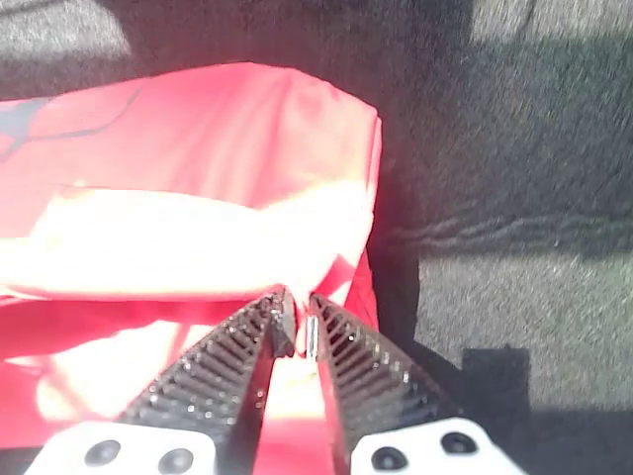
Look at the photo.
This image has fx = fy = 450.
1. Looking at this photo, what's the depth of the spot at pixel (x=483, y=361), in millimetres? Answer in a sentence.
From the viewpoint of this photo, the spot at pixel (x=483, y=361) is 253 mm away.
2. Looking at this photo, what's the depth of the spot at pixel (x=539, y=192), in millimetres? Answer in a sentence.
From the viewpoint of this photo, the spot at pixel (x=539, y=192) is 236 mm away.
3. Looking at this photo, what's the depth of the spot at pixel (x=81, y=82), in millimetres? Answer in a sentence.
From the viewpoint of this photo, the spot at pixel (x=81, y=82) is 227 mm away.
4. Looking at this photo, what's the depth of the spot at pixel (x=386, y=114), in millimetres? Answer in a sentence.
From the viewpoint of this photo, the spot at pixel (x=386, y=114) is 230 mm away.
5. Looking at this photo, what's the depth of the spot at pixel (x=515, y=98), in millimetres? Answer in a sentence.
From the viewpoint of this photo, the spot at pixel (x=515, y=98) is 228 mm away.
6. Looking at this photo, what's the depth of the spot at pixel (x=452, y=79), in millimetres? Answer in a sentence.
From the viewpoint of this photo, the spot at pixel (x=452, y=79) is 227 mm away.
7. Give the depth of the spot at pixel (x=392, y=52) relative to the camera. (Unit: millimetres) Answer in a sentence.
From the lens, the spot at pixel (x=392, y=52) is about 224 mm away.
